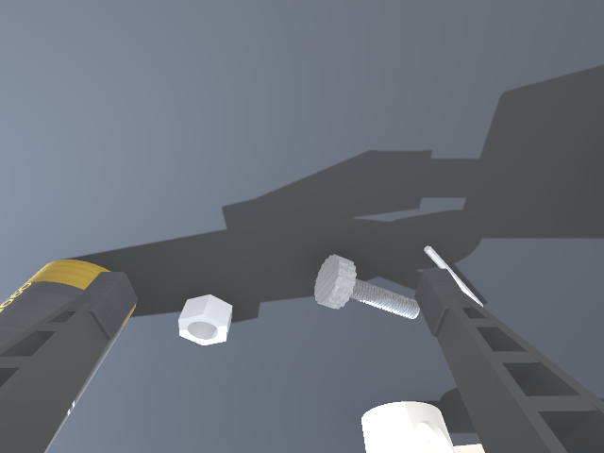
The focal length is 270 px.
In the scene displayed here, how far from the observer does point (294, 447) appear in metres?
0.295

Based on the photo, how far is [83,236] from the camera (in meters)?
0.129

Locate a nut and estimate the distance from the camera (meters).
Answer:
[205,312], 0.142 meters

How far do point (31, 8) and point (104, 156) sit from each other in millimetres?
45

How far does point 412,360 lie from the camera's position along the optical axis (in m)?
0.190

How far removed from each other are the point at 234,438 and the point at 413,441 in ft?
0.593

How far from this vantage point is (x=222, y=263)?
138 mm

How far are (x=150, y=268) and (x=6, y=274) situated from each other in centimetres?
7.9

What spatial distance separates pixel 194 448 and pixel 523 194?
1.254 feet

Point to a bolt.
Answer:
[343,282]

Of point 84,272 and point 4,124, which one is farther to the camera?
point 84,272

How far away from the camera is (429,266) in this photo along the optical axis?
0.454ft

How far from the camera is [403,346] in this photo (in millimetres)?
181

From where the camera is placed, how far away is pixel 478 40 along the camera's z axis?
0.083 metres

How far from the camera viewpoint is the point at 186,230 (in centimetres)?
12.6

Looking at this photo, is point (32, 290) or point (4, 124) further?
point (32, 290)

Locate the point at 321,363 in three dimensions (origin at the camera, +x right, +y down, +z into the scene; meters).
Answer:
(0.014, 0.099, 0.194)

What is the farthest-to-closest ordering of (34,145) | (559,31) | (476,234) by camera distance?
(476,234) → (34,145) → (559,31)

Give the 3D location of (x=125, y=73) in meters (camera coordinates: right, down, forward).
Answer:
(-0.058, -0.051, 0.089)
